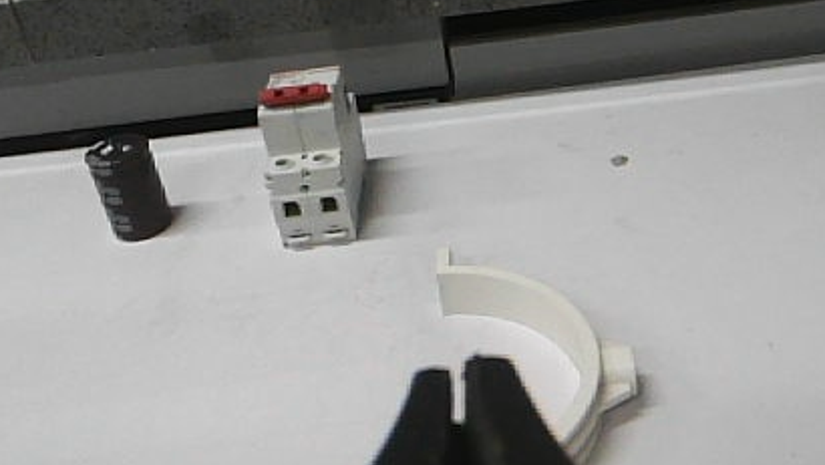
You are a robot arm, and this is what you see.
To lose sight of the black cylinder at 123,168 as quickly as possible by panning, which way should the camera go, left or right?
(1) right
(2) left
1

To centre the black cylinder at 123,168 by trimming the frame, which side should I trim, left or right?
(1) right
(2) left
1

